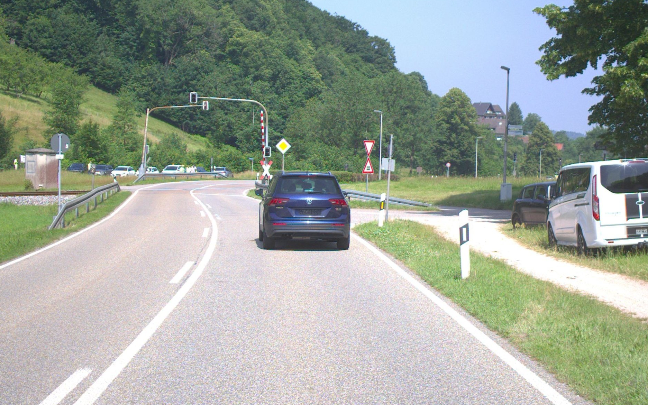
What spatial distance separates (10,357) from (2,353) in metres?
0.26

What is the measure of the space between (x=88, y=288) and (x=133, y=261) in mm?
5073

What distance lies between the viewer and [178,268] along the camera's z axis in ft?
65.6

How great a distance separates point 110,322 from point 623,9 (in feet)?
89.9

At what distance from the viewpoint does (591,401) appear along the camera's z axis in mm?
8322

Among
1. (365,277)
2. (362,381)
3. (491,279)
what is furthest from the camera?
(365,277)

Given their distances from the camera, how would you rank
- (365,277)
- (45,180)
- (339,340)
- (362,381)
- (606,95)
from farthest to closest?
1. (45,180)
2. (606,95)
3. (365,277)
4. (339,340)
5. (362,381)

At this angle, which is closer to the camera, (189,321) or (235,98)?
(189,321)

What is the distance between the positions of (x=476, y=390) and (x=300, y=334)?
334cm

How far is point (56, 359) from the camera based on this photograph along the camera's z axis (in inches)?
403

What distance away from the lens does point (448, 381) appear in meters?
9.15

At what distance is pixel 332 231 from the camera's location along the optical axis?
23.5 m

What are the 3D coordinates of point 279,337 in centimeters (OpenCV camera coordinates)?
(-43, 131, 1162)

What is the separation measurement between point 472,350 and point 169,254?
13.5 m

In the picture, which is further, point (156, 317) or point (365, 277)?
point (365, 277)

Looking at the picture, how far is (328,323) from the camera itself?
41.7ft

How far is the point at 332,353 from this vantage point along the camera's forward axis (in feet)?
34.6

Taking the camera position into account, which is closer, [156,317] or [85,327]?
[85,327]

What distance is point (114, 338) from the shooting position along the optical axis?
11495 mm

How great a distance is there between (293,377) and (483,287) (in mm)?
6963

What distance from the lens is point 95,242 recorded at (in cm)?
2704

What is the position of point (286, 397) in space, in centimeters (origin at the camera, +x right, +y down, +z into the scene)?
(-27, 137, 838)

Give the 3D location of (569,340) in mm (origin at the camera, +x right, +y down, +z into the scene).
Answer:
(2310, 1286, 11160)
